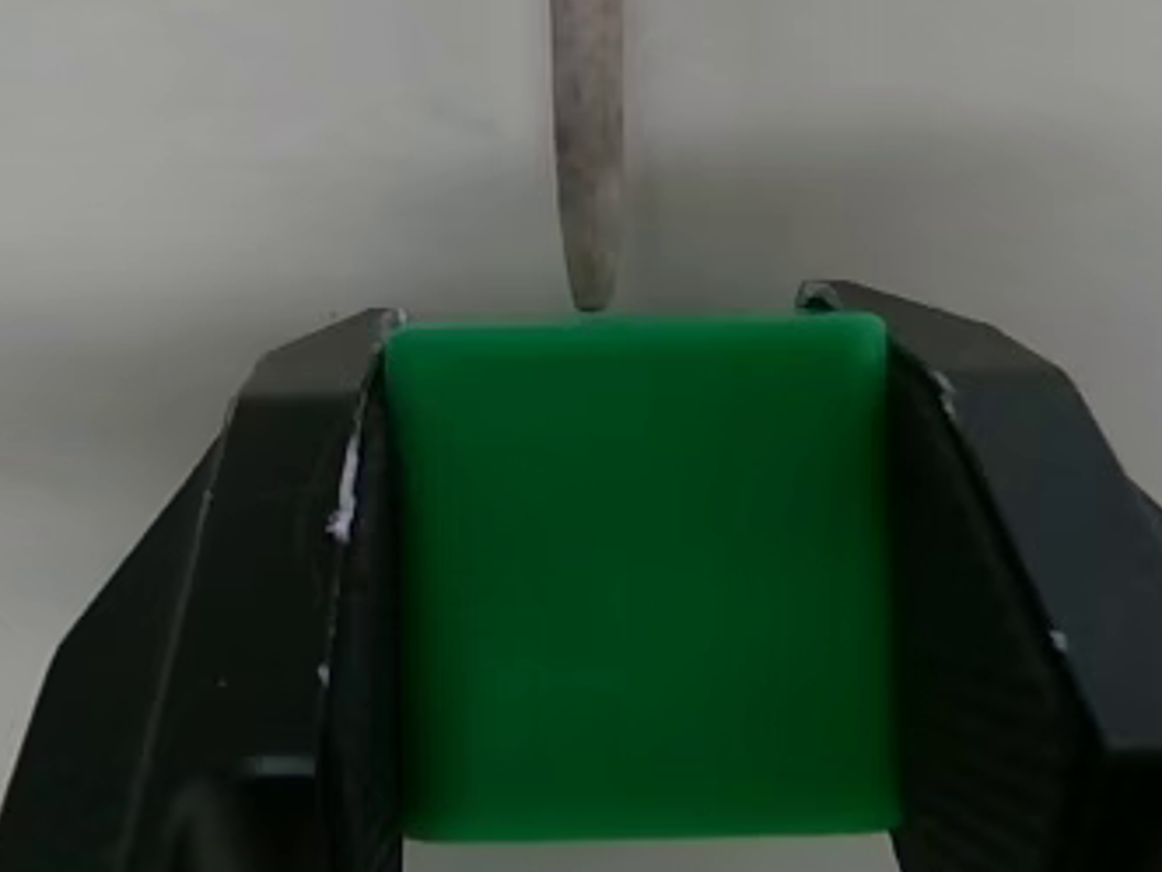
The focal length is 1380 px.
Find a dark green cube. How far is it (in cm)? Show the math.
Location: (645, 586)
Opposite edges: (637, 322), (651, 840)
Span in pixels = sqrt((651 - 637)^2 + (840 - 322)^2) = 518 px
Real span ≈ 2.9 cm
Depth = focal length * real span / span in pixels = 1380 * 2.9 / 518 = 7.7 cm
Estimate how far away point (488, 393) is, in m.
0.079
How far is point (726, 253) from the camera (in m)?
0.101
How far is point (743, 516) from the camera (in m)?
0.077
